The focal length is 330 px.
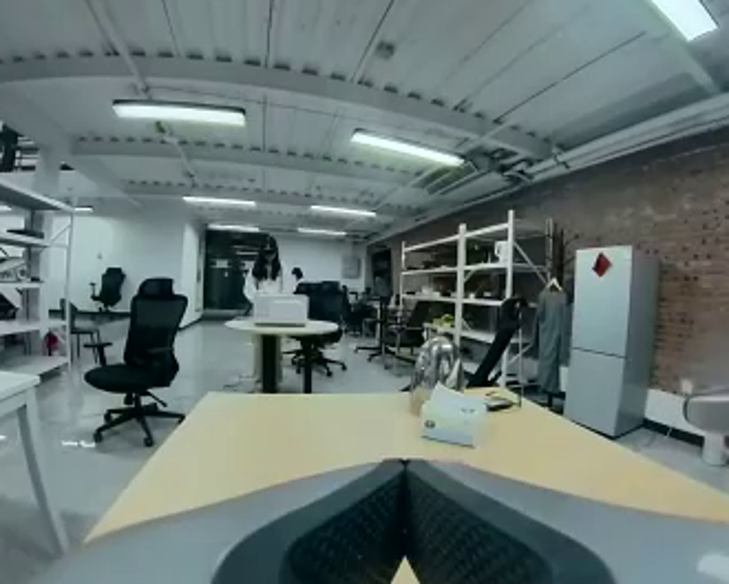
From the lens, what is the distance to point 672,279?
207.8cm

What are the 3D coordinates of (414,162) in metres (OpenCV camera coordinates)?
(0.657, -1.774, 4.358)

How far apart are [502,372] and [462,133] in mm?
2427

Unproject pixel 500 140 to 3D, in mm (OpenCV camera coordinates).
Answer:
(1338, -1540, 3024)

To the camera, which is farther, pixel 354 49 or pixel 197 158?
pixel 197 158

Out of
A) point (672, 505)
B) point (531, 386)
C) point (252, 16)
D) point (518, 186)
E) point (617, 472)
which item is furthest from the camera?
point (518, 186)

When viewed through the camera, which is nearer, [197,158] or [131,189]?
[197,158]

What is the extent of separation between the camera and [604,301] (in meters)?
2.196

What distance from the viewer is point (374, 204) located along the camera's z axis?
19.175 ft

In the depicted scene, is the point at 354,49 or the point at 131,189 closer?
the point at 354,49

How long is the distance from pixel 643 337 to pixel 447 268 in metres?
2.613

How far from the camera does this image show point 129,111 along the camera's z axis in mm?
2367

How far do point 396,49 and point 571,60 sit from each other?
1.311 metres

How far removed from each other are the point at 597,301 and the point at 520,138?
191.8 cm

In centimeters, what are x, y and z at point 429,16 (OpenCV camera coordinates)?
(38.1, -179.2, 178.9)

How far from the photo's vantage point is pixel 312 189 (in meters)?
5.601

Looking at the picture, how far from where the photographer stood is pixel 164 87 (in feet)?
8.362

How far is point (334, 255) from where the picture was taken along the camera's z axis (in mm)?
6204

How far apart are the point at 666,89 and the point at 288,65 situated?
3125 millimetres

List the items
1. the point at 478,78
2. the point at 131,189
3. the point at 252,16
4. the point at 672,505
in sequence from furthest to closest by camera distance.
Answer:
the point at 131,189 → the point at 478,78 → the point at 252,16 → the point at 672,505

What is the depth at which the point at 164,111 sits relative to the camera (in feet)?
7.993

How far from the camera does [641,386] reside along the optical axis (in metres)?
2.135

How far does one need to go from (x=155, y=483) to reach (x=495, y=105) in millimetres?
3441
